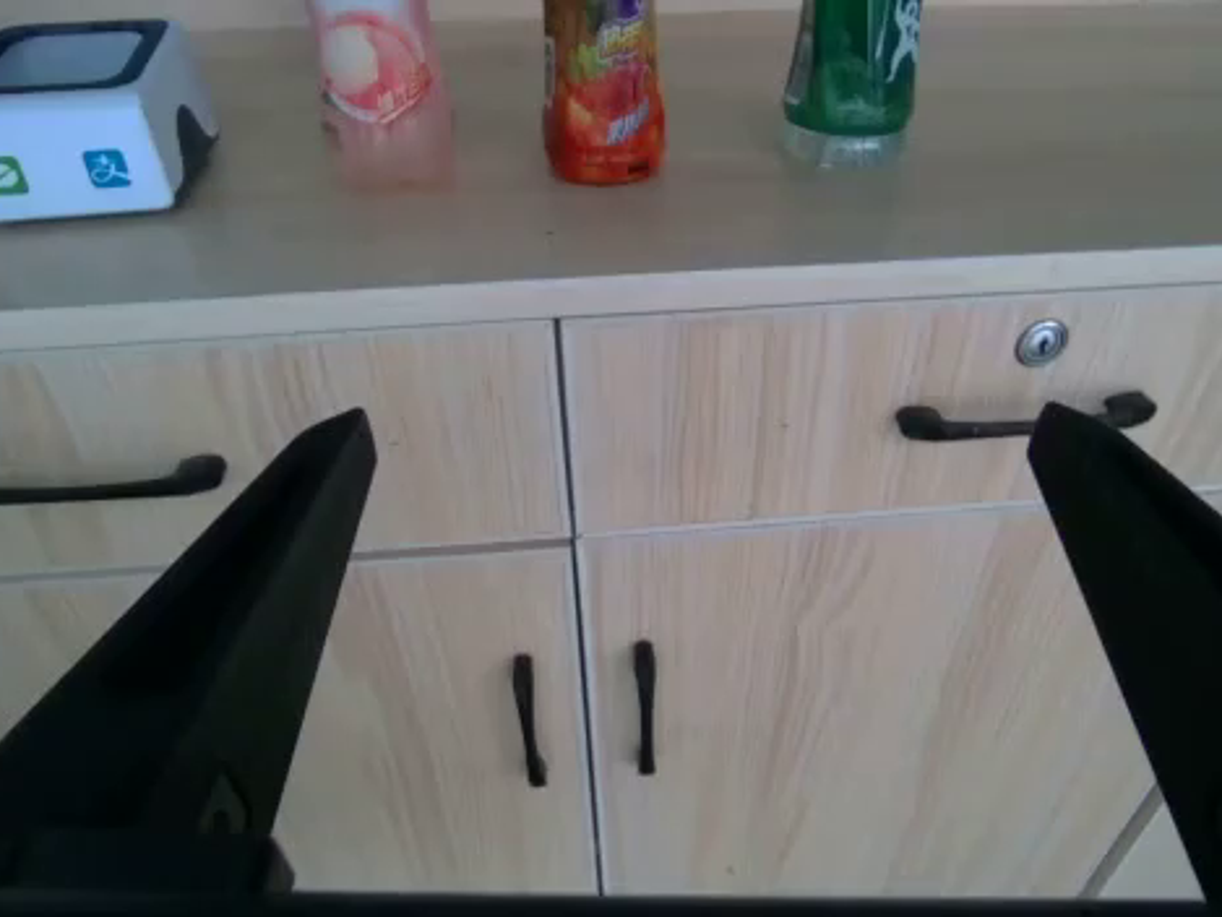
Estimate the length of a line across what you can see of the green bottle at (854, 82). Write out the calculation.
Physical size ≈ 6.2 cm
Opposite edges: (788, 78), (913, 86)
Size in the image = √((913 − 788)² + (86 − 78)²) = 125 px
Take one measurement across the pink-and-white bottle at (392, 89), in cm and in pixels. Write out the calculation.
Physical size ≈ 5.6 cm
Opposite edges: (324, 98), (443, 83)
Size in the image = √((443 − 324)² + (98 − 83)²) = 120 px
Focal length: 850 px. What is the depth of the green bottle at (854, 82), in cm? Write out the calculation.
Distance from the camera = focal length × physical size / size in the image = 850 × 6.2 / 125 = 42.2 cm
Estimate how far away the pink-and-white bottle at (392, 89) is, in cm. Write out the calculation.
Distance from the camera = focal length × physical size / size in the image = 850 × 5.6 / 120 = 39.7 cm
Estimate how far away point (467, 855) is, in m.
0.64
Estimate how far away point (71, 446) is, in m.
0.37
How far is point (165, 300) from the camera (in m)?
0.34
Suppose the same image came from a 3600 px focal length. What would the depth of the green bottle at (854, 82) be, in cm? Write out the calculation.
Distance from the camera = focal length × physical size / size in the image = 3600 × 6.2 / 125 = 178.6 cm
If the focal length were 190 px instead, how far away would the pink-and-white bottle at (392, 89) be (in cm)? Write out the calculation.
Distance from the camera = focal length × physical size / size in the image = 190 × 5.6 / 120 = 8.9 cm
